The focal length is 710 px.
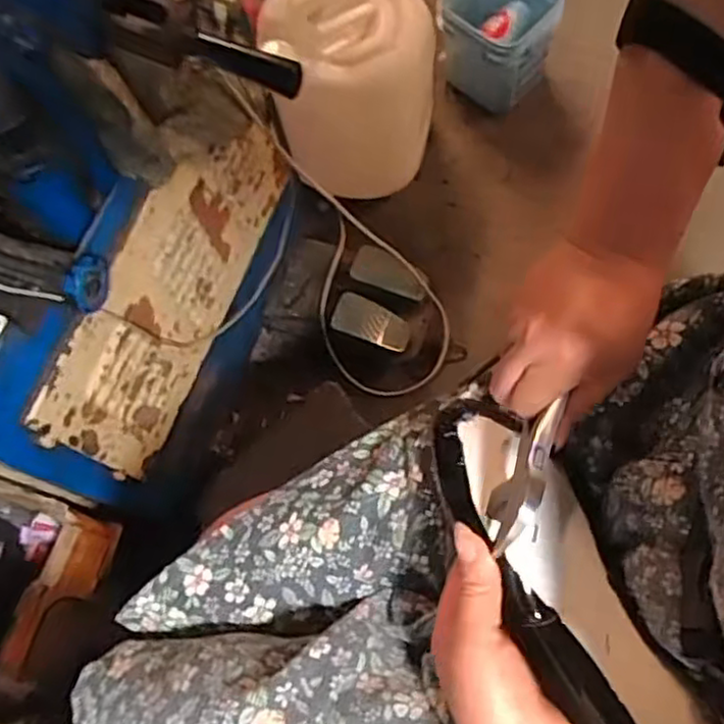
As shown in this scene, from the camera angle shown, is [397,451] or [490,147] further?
[490,147]

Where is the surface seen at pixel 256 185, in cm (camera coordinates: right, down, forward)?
(-15.3, -26.5, 112.6)

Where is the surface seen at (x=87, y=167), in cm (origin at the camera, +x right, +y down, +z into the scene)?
(-29.6, -21.1, 84.1)

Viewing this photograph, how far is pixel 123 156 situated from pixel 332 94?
1.767 ft

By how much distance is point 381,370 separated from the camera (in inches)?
52.41

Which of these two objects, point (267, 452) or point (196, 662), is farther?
point (267, 452)

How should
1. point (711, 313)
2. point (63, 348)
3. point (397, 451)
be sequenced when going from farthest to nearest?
point (63, 348)
point (397, 451)
point (711, 313)

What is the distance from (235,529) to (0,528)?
2.112ft

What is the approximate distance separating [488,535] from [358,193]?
1137mm

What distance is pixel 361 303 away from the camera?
1305 millimetres

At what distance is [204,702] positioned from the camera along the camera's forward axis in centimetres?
41.9

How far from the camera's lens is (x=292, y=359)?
1.424 meters

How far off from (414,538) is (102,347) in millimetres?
560

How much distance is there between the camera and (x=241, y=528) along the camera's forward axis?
1.690ft

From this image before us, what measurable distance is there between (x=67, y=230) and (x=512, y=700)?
0.818m

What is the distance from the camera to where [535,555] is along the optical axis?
1.261ft

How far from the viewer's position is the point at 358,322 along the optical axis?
4.239 feet

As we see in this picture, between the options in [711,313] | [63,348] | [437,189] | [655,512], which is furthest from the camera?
[437,189]

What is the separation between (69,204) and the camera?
0.916m

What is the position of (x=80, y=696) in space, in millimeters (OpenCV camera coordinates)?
(-189, 229, 498)

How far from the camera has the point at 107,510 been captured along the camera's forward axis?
1.088 metres

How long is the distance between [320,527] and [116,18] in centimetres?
40.2
